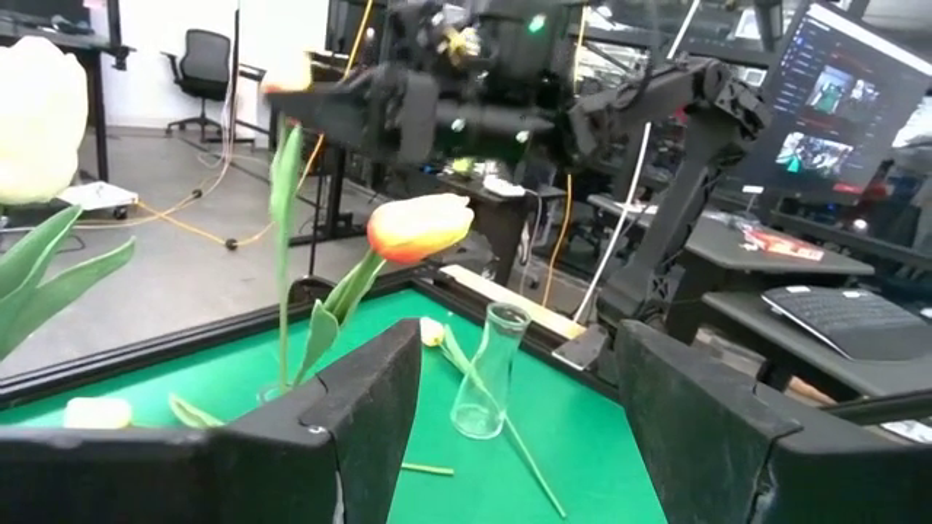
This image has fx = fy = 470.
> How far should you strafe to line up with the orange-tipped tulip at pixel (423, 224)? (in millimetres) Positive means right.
-32
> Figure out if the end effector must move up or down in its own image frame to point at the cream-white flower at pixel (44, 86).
up
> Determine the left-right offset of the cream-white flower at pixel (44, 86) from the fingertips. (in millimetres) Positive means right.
-149
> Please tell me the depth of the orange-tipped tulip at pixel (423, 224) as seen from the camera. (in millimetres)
211
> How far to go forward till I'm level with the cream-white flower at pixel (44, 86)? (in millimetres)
66
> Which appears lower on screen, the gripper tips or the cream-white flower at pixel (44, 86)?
the gripper tips
